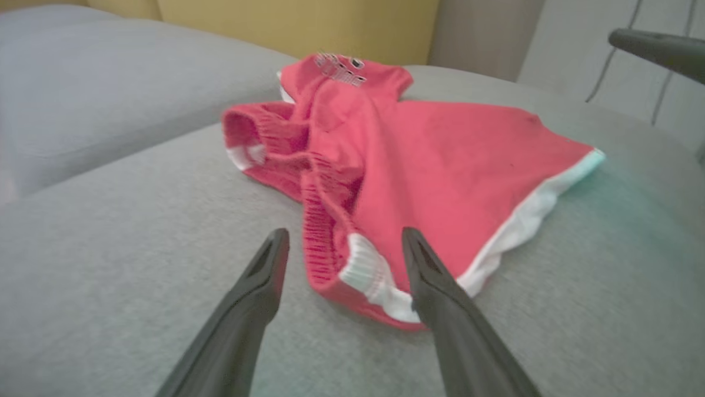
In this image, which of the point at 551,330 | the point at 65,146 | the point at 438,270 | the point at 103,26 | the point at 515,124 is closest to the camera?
the point at 438,270

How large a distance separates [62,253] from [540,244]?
0.30 metres

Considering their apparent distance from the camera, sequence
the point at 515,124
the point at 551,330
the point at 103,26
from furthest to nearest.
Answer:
1. the point at 103,26
2. the point at 515,124
3. the point at 551,330

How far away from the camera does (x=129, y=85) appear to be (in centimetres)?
45.7

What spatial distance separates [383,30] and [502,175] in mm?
549

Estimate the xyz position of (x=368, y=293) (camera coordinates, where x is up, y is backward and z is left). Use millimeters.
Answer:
(-40, -119, -7)

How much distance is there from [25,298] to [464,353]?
215 mm

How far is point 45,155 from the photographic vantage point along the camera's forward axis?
1.150 ft

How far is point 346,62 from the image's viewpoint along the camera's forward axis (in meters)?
0.34

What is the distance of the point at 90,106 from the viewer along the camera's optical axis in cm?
40.8

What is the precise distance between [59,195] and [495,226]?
31.9cm

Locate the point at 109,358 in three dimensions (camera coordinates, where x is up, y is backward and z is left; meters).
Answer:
(-0.071, -0.116, 0.107)

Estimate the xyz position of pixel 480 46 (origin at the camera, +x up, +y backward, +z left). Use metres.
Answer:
(0.389, -0.761, -0.329)

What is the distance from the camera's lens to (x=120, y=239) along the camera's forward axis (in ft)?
0.56

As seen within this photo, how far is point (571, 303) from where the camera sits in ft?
0.53

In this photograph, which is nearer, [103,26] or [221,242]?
[221,242]

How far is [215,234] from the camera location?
0.17m

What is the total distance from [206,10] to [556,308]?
1.18 metres

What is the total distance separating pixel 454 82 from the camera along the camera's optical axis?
1.509 feet

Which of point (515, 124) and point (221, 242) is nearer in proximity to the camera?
point (221, 242)

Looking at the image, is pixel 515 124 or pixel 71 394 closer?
pixel 71 394

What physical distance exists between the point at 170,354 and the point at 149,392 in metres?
0.02

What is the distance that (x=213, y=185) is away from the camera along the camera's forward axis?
0.22 meters
